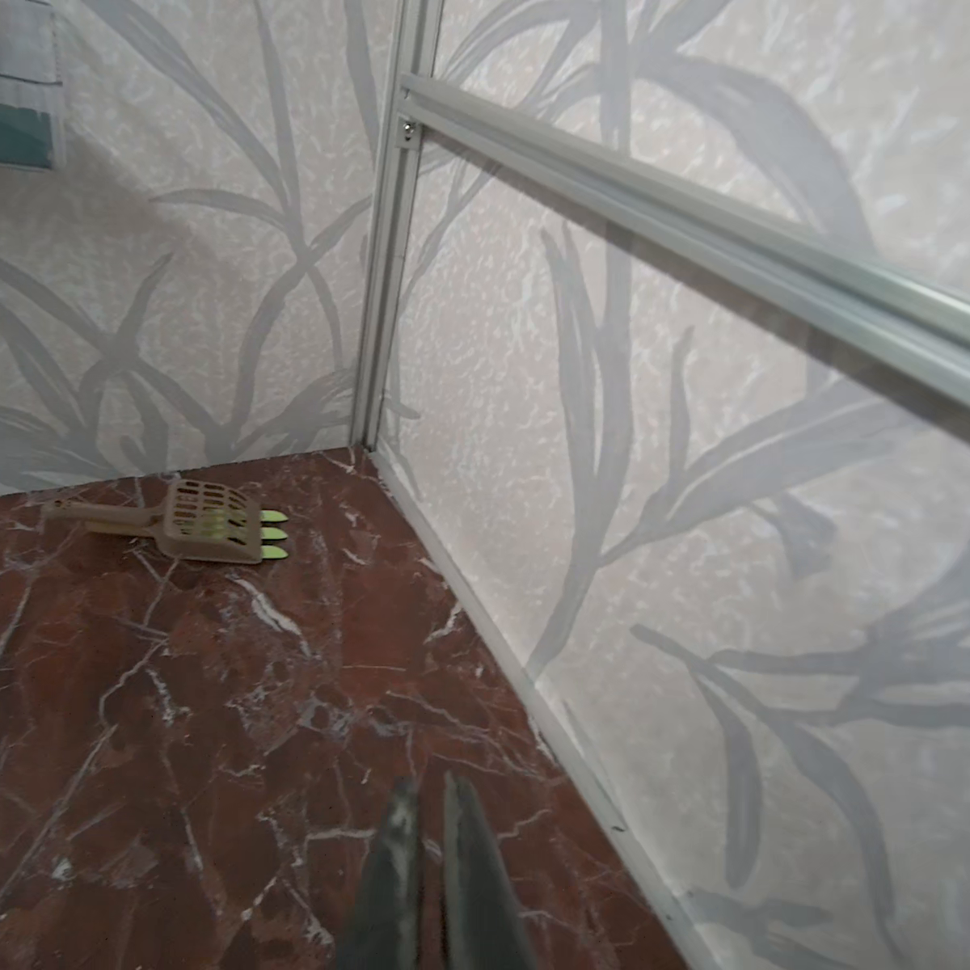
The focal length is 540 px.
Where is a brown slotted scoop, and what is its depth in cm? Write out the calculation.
Pixel: (205, 523)
Edges: (162, 551), (171, 482)
Size in the image = sqrt((171 - 162)^2 + (551 - 482)^2) = 70 px
True size: about 7.1 cm
Distance from the camera = focal length * true size / size in the image = 540 * 7.1 / 70 = 54.8 cm
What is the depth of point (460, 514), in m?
0.624
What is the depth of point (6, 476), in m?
0.604
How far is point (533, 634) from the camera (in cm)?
53.8
